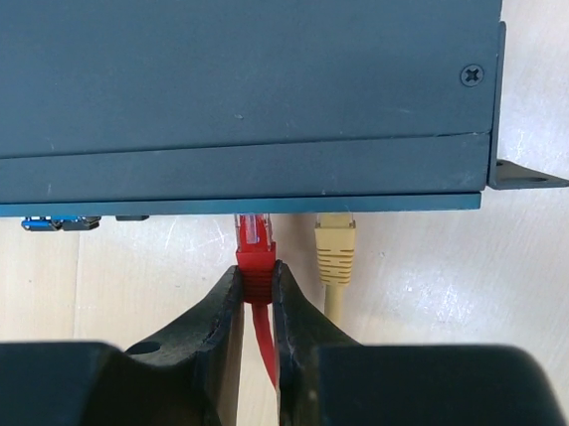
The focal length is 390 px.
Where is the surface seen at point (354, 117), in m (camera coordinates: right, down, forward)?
(0.019, -0.026, 0.107)

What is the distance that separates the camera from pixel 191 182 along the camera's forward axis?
119mm

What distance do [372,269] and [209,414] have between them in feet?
0.352

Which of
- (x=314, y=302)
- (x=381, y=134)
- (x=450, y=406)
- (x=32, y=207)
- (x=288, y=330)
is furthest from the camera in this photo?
(x=314, y=302)

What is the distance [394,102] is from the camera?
105 mm

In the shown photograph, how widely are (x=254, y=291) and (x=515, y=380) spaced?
0.114 m

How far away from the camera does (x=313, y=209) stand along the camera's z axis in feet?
0.382

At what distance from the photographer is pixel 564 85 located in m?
0.134

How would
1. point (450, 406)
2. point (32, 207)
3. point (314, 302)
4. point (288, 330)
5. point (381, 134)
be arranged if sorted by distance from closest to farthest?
point (450, 406) → point (288, 330) → point (381, 134) → point (32, 207) → point (314, 302)

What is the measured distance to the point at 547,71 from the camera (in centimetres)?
13.4

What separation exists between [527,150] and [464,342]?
3.14 inches

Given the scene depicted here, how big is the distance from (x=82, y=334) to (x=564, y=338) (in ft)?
0.706

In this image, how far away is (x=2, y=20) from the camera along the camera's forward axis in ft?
0.367

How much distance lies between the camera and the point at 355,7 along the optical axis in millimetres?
99

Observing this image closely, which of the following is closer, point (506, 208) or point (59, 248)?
point (506, 208)

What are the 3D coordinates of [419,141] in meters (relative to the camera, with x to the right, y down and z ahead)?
(0.036, -0.019, 0.106)

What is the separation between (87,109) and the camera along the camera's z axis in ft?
0.382

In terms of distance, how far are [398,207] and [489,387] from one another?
8.4cm

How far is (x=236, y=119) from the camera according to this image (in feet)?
0.366

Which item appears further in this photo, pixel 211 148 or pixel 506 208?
pixel 506 208

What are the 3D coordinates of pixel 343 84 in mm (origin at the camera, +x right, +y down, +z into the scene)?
(16, -34, 105)

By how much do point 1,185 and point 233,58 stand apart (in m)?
0.090

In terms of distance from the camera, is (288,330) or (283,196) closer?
(288,330)
